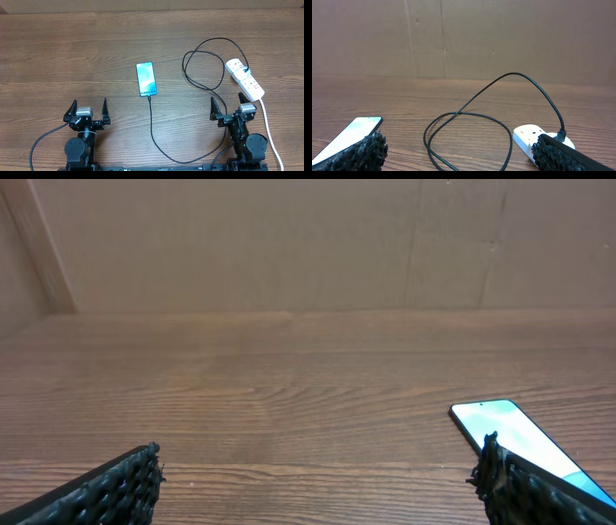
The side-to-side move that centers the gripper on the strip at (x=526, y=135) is 129 mm to the right.
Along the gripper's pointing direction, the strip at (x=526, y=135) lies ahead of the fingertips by 172 mm.
